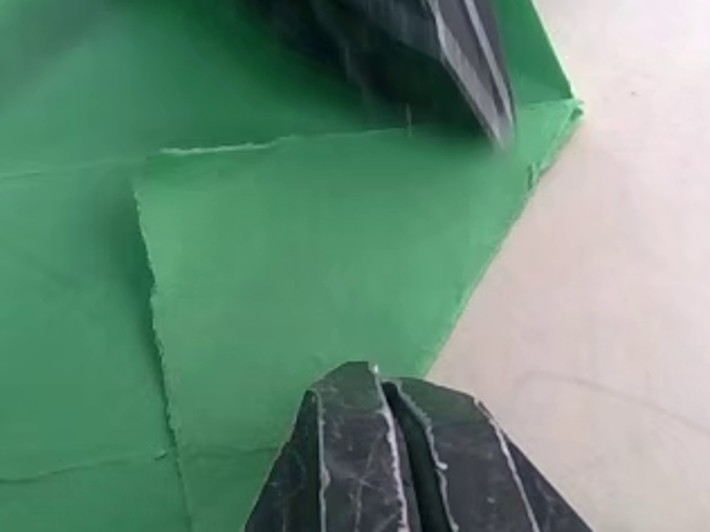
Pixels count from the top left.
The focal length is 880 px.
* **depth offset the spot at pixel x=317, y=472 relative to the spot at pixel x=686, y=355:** -0.040 m
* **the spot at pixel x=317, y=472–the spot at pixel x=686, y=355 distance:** 0.059 m
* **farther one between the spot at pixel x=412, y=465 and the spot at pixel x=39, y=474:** the spot at pixel x=39, y=474
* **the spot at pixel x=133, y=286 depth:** 0.111 m
